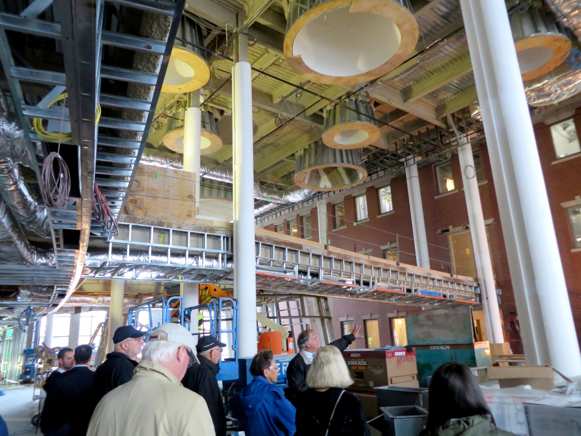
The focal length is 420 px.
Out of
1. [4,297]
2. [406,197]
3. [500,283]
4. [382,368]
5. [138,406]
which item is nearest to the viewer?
[138,406]

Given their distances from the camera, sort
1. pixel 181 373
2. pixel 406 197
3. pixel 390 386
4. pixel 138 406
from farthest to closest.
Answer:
pixel 406 197, pixel 390 386, pixel 181 373, pixel 138 406

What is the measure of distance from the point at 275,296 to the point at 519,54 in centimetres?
1103

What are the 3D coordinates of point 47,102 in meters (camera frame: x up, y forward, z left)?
(0.82, 3.01, 1.72)

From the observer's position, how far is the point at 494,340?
1520cm

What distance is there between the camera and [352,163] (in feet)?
49.3

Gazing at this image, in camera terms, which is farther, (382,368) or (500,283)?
(500,283)

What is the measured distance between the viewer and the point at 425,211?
2006cm

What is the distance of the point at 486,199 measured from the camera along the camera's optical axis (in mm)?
18047

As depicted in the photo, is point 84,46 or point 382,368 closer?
point 84,46

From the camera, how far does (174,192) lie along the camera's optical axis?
9.41 metres

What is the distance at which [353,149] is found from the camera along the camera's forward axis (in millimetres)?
15469

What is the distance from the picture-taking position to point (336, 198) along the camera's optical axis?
79.8 ft

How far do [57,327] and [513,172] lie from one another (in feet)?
93.1

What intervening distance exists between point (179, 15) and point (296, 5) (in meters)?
5.87

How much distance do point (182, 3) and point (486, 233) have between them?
16.8 m

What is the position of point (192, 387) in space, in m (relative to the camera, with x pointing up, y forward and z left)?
(-1.48, 3.70, 0.86)

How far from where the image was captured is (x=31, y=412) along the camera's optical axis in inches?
484

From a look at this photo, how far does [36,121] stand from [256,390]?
9.49 feet

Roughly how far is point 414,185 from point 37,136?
1754 cm

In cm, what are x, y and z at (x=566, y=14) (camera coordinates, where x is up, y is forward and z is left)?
(489, 1018, -661)

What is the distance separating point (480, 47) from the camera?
6.75 metres

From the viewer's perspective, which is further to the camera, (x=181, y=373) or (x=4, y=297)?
(x=4, y=297)
